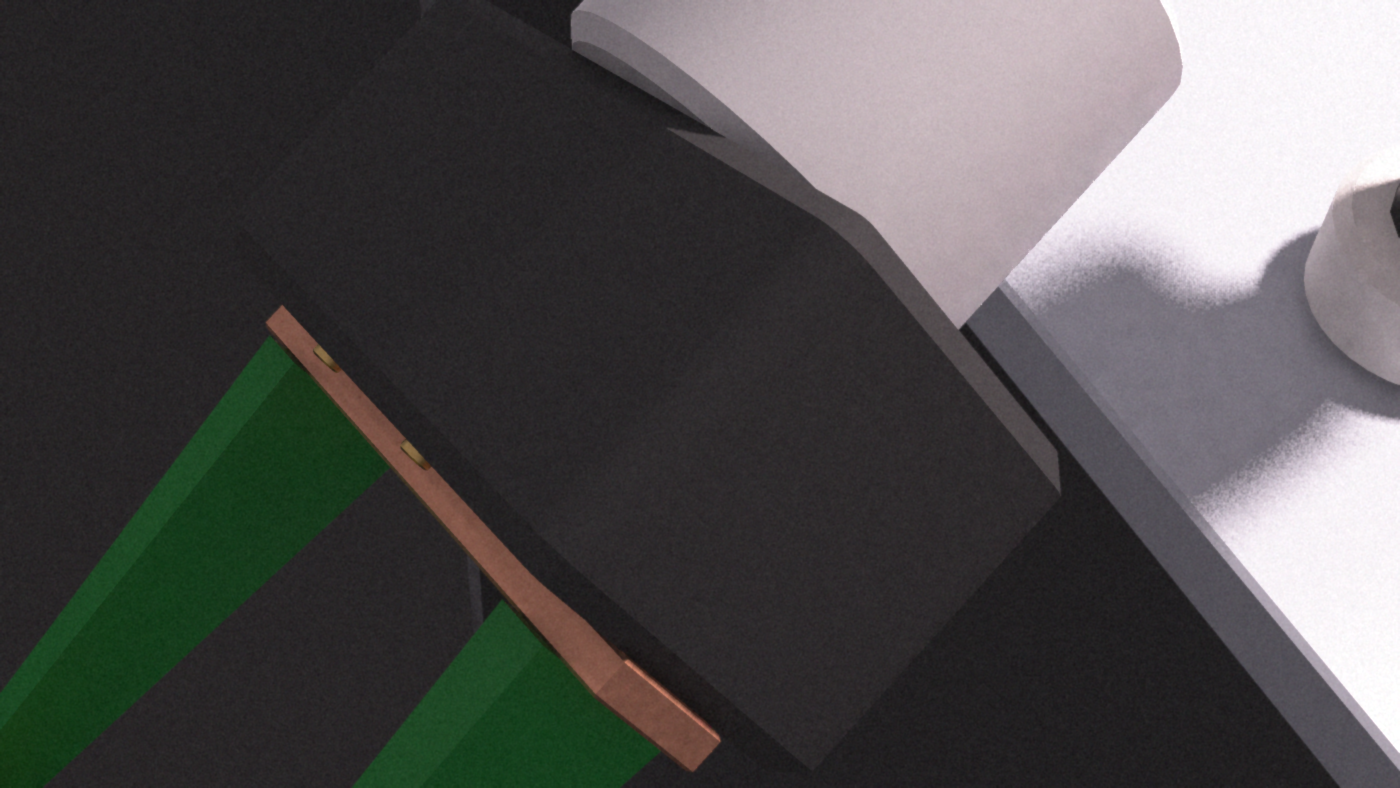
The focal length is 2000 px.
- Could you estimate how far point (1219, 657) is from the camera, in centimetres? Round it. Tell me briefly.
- Measured from the camera, point (1219, 657) is 141 centimeters away.
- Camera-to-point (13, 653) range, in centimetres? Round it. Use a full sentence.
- Relative to the camera, point (13, 653) sits at a depth of 137 centimeters.
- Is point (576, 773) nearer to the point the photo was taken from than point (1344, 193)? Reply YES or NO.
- YES.
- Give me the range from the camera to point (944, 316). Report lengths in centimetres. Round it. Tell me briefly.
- Measured from the camera, point (944, 316) is 24 centimeters away.
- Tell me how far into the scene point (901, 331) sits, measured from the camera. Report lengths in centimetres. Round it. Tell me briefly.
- The photo places point (901, 331) at a depth of 24 centimeters.
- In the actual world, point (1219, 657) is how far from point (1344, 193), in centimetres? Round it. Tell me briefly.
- Straight-line distance, point (1219, 657) to point (1344, 193): 92 centimeters.
